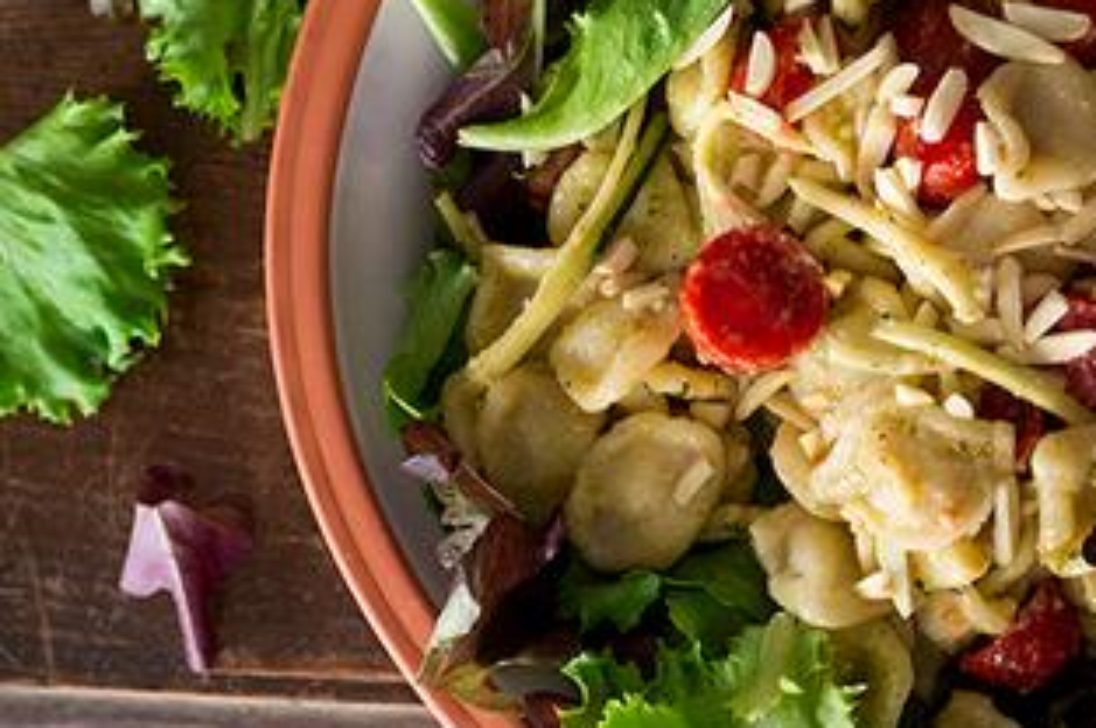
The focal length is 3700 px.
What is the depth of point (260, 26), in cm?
59.0
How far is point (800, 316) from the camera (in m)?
0.52
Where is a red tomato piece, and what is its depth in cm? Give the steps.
Location: (754, 299)
Edge pixels: (705, 362), (800, 246)
Span in the image = sqrt((800 - 705)^2 + (362 - 246)^2) = 150 px
Actual span ≈ 2.1 cm
Distance = focal length * actual span / span in the image = 3700 * 2.1 / 150 = 51.8 cm
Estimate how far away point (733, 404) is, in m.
0.54
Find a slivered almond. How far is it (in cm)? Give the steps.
Location: (1003, 40)
Edge pixels: (950, 15), (1062, 61)
Span in the image = sqrt((1062 - 950)^2 + (61 - 15)^2) = 121 px
Actual span ≈ 1.7 cm
Distance = focal length * actual span / span in the image = 3700 * 1.7 / 121 = 52.0 cm
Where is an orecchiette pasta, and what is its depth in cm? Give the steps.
Location: (646, 491)
Edge pixels: (586, 558), (705, 425)
Span in the image = sqrt((705 - 586)^2 + (558 - 425)^2) = 178 px
Actual span ≈ 2.6 cm
Distance = focal length * actual span / span in the image = 3700 * 2.6 / 178 = 54.0 cm
